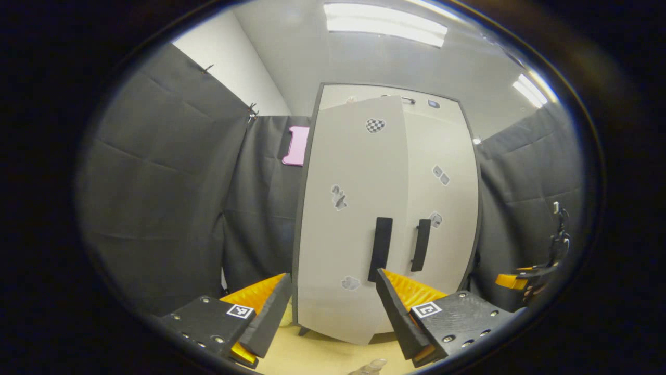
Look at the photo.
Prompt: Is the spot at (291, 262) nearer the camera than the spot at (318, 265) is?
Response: no

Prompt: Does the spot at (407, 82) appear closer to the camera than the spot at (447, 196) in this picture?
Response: no

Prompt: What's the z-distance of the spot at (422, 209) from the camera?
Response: approximately 15.9 inches

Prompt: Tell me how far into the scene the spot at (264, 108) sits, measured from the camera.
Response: approximately 74.5 inches

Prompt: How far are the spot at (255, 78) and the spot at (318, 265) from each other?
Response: approximately 95.1 inches

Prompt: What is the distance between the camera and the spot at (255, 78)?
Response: approximately 60.5 inches

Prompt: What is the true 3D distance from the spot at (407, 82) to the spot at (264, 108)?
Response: approximately 81.0 inches

